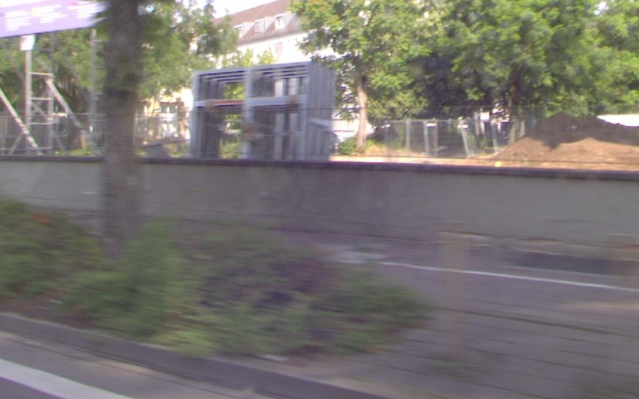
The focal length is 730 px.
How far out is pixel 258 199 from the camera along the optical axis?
11.1m

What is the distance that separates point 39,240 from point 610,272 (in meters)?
6.27

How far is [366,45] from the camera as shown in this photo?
41.4 m

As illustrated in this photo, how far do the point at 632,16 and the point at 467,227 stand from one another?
203 feet

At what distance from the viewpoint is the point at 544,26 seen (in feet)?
128

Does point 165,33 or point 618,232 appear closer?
point 618,232

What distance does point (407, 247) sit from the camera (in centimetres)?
940

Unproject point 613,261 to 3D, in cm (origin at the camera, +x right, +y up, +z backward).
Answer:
(332, -68, -812)

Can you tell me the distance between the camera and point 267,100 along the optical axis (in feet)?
40.9

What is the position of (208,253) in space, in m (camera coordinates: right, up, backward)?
(-0.96, -0.45, -6.45)

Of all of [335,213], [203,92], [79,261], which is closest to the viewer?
[79,261]

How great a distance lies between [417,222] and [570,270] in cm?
230

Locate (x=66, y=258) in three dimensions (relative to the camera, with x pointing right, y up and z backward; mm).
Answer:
(-2254, -492, -6699)

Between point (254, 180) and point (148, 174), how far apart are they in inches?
91.8

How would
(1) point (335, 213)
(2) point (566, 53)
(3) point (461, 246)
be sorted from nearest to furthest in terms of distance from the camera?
(3) point (461, 246) → (1) point (335, 213) → (2) point (566, 53)

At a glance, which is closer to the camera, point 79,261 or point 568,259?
point 79,261

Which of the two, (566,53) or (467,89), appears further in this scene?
(467,89)

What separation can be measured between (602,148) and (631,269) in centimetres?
1825

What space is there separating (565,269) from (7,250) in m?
6.04

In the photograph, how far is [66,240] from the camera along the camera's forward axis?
7314mm

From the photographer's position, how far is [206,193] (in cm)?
1175

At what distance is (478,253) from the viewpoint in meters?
8.82

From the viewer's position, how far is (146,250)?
711 cm
